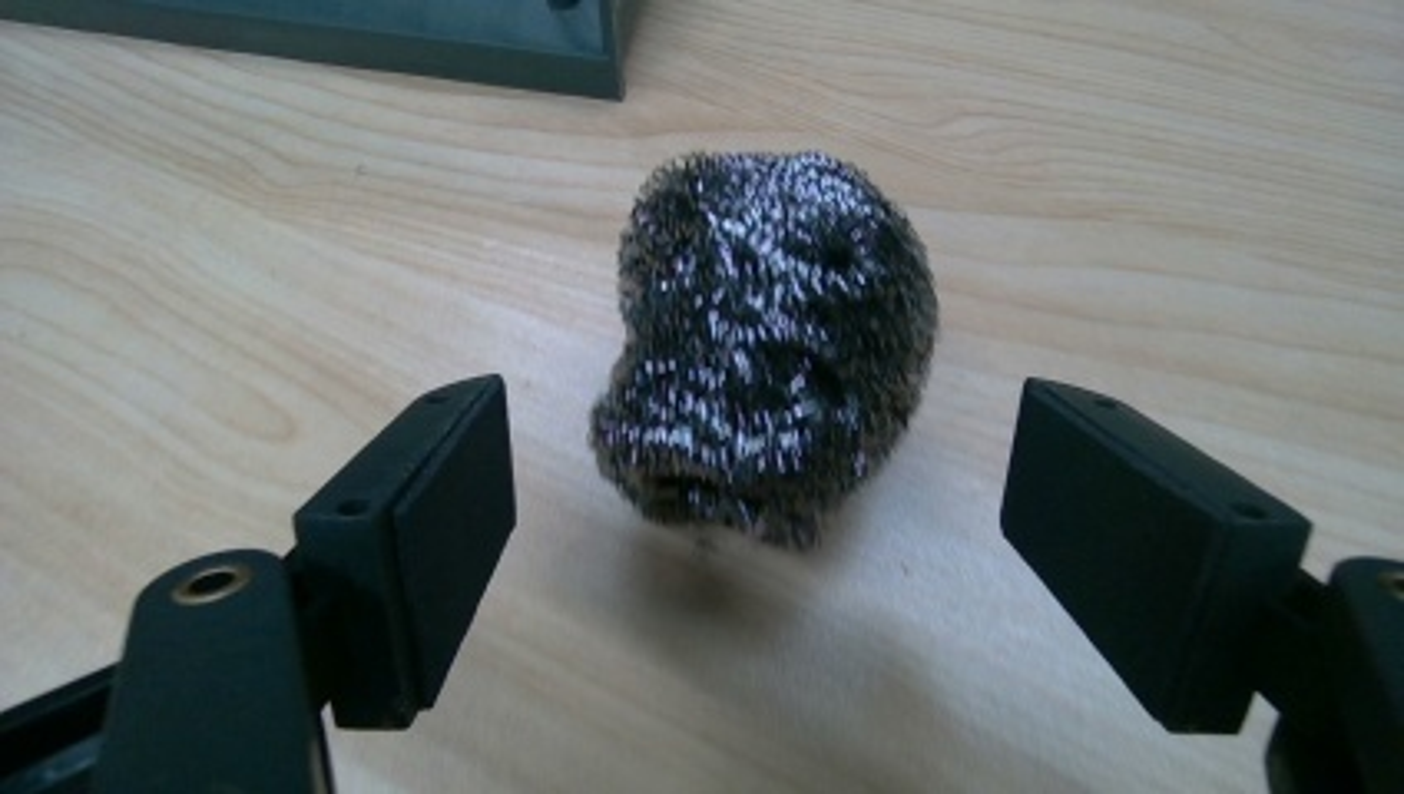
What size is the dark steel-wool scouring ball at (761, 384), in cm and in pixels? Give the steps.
Actual span: about 6.0 cm
Endpoints: (737, 531), (799, 153)
Span in the image = sqrt((799 - 737)^2 + (531 - 153)^2) = 383 px
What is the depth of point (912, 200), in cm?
18.2
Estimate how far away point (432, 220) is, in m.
0.182
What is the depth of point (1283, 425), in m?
0.146
